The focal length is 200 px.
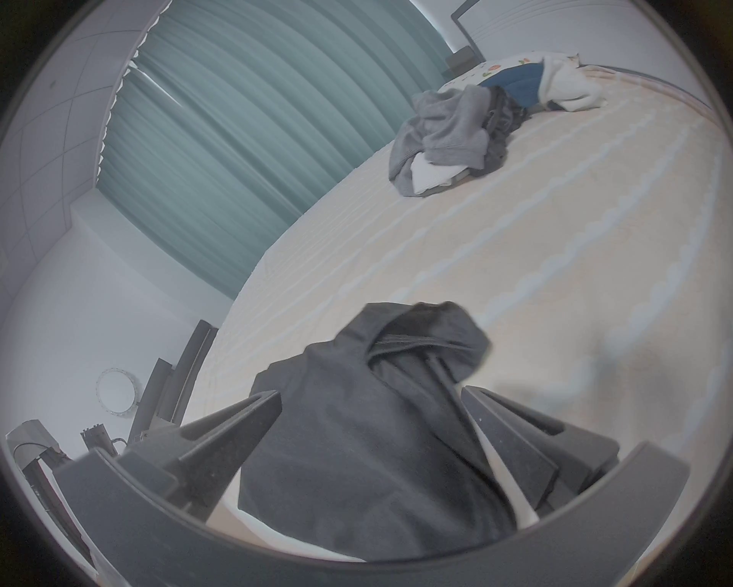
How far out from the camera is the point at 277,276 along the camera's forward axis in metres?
0.678

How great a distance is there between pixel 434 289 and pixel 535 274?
9.2cm

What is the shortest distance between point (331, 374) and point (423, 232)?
0.209m

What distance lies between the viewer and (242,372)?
1.309 feet

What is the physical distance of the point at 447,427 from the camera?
10.3 cm

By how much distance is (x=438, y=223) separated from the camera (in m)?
0.244

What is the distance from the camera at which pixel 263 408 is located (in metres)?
0.073

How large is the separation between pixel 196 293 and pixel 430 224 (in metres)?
2.750

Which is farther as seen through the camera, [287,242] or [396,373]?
[287,242]

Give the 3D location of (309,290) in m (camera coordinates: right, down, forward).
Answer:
(-0.114, -0.008, 0.392)

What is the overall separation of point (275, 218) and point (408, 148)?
1613mm

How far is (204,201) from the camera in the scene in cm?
141.8

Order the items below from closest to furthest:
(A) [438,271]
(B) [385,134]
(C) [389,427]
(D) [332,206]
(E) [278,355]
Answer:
1. (C) [389,427]
2. (A) [438,271]
3. (E) [278,355]
4. (D) [332,206]
5. (B) [385,134]

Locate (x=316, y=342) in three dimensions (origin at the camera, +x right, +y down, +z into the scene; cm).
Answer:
(-6.4, 6.2, 24.8)

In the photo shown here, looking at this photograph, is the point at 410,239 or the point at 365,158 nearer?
the point at 410,239

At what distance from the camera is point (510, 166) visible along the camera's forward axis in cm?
21.0

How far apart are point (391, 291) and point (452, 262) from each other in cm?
7.6

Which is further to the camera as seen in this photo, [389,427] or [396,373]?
[396,373]

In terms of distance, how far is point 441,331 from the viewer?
14.9cm

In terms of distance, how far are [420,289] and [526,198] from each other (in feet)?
0.518

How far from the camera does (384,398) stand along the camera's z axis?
0.134m

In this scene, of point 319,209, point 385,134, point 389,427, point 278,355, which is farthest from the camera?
point 385,134

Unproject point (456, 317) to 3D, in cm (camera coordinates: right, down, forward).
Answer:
(7.2, 1.8, 14.7)
